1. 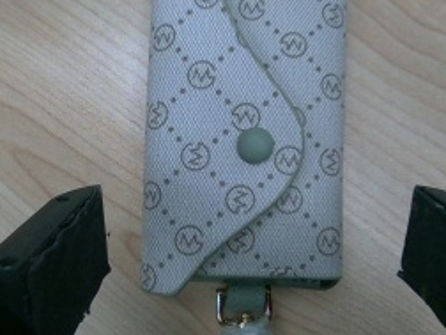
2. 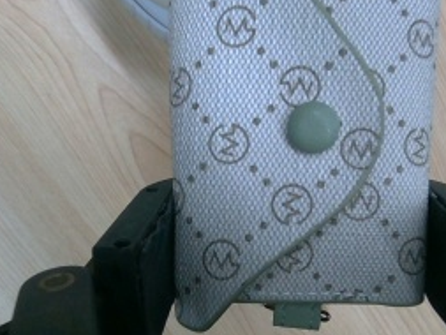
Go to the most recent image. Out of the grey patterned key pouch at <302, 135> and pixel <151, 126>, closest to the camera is the grey patterned key pouch at <302, 135>.
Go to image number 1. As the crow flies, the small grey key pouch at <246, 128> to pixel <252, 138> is 0.4 centimetres.
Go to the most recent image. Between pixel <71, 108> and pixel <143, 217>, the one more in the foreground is pixel <143, 217>.
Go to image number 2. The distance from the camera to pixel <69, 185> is 21.0 centimetres.
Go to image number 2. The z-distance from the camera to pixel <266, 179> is 7.9 centimetres.
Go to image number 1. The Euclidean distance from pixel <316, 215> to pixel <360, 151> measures 3.7 centimetres.
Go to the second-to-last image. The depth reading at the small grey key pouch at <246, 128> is 11.5 centimetres.
